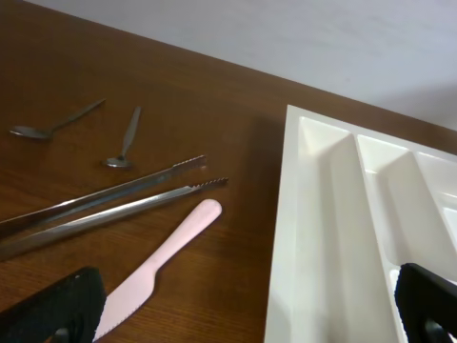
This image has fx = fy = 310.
Shifting the gripper to the camera's right: is that moving closer to the pink knife near (129, 295)?
no
Using the usual image convention with the origin at the top-left corner, which has a smaller row index: the pink knife near (129, 295) or the spoon near (119, 162)?
the spoon
Plotting raw top-origin pixel (x, y) centers on a standard y-up chart, which point sits nearer the chart's top, the pink knife near (129, 295) or the spoon near (119, 162)?
the pink knife
